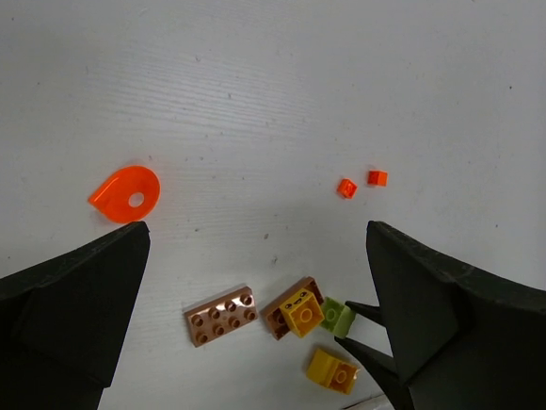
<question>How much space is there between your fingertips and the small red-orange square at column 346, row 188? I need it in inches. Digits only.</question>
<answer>10.3</answer>
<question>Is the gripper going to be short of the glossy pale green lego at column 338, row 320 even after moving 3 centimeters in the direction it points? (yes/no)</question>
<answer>yes</answer>
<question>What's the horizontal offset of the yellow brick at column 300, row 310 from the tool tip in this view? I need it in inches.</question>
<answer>right by 1.4</answer>
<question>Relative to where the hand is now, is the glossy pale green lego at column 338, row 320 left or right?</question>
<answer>right</answer>
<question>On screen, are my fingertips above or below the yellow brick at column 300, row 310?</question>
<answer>above</answer>
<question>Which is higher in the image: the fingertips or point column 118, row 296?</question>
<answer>the fingertips</answer>
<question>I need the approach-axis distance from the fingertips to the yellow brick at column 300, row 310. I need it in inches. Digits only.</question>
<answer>1.9</answer>
